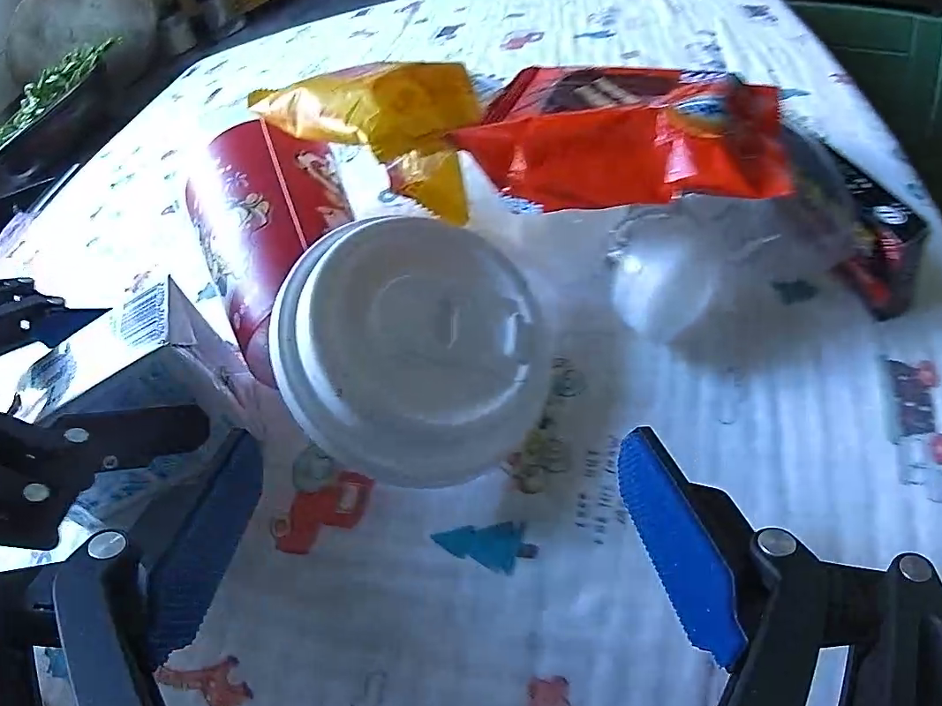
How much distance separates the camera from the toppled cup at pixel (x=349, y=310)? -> It's about 157 mm away.
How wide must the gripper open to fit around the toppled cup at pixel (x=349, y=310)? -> Something like 87 mm.
